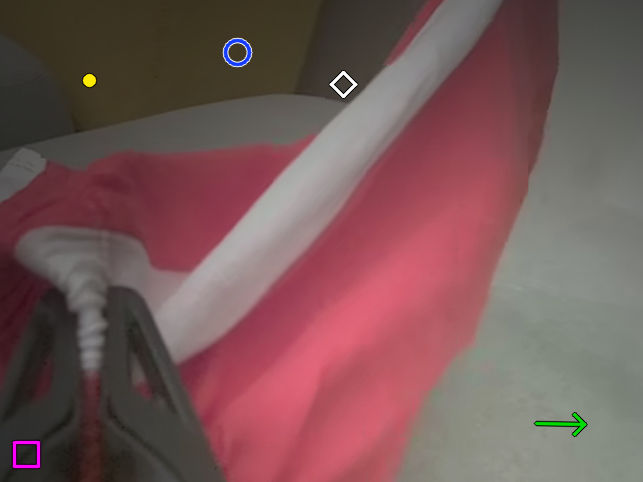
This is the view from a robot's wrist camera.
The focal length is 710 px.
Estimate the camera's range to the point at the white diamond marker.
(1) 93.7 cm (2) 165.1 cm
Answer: 1
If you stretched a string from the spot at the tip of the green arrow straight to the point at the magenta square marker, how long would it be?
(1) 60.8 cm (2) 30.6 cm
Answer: 2
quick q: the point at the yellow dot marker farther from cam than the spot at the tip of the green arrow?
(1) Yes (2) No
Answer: 1
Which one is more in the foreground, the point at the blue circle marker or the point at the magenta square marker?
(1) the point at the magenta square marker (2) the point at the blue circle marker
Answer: 1
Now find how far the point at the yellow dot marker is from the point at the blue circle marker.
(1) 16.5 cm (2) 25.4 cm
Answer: 1
